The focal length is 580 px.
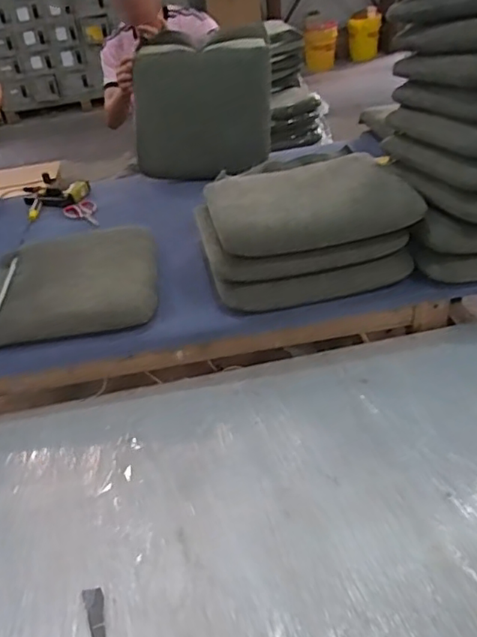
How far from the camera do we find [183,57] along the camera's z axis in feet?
5.80

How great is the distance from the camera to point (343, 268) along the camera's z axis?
1.34 meters

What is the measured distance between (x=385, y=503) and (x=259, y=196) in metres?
0.71

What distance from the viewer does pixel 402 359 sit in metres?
1.35

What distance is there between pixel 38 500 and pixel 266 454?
0.46 m

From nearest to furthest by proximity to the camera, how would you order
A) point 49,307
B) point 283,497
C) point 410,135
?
point 283,497 → point 49,307 → point 410,135

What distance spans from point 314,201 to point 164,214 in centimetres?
51.3

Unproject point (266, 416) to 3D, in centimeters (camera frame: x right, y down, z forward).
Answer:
(5.8, 21.0, 123.5)

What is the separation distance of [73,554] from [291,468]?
0.43 m

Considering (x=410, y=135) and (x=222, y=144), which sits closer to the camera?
(x=410, y=135)

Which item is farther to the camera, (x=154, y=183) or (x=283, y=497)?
(x=154, y=183)

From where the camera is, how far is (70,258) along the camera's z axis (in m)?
1.40

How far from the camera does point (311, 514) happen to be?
103.0 cm

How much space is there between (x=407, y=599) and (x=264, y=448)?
37.8 centimetres

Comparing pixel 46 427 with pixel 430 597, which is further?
pixel 46 427

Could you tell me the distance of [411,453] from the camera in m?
1.13

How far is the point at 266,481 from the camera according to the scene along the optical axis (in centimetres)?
109.5

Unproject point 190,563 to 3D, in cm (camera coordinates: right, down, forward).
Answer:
(-8.3, 41.9, 96.6)

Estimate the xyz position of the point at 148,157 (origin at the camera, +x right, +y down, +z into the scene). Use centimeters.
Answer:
(-30.3, -53.4, 196.2)

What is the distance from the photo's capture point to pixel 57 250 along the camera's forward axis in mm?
1483

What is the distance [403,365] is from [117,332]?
2.109ft

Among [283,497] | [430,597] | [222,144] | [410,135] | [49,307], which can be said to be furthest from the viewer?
[222,144]

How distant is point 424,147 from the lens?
4.587ft
